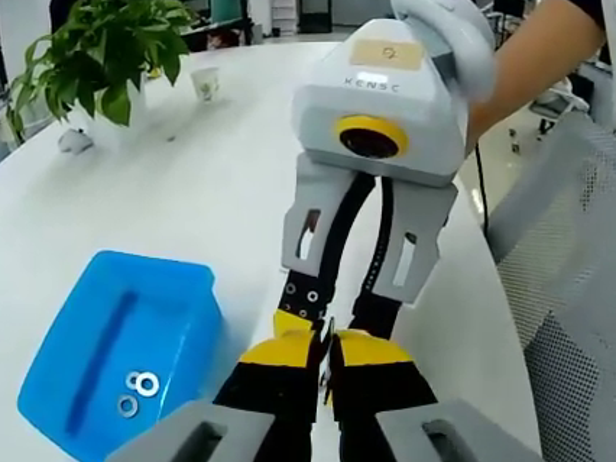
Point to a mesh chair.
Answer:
(606, 325)

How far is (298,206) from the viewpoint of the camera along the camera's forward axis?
6.43 inches

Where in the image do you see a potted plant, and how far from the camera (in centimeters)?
(107, 48), 32.1 centimeters

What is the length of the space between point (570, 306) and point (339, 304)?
0.669 feet

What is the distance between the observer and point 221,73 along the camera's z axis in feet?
3.016

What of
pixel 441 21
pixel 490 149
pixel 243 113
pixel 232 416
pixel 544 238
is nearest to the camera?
pixel 232 416

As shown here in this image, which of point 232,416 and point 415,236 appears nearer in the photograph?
point 232,416

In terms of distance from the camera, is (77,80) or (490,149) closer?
(77,80)

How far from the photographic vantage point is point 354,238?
1.003 ft

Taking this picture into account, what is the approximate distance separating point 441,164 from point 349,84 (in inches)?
2.03

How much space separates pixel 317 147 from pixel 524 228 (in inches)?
10.05

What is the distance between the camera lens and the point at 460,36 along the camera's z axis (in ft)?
0.280

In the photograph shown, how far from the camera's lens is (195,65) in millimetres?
1090

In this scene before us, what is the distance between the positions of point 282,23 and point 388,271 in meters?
6.541

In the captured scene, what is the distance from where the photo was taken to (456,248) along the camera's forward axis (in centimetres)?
28.3

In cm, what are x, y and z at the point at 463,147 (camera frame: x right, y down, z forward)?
(6.4, -3.3, 11.1)

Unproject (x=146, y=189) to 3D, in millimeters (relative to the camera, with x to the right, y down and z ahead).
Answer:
(-233, -54, 394)

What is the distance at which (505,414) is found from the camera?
15.5 centimetres

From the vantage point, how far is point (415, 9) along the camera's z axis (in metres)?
0.094
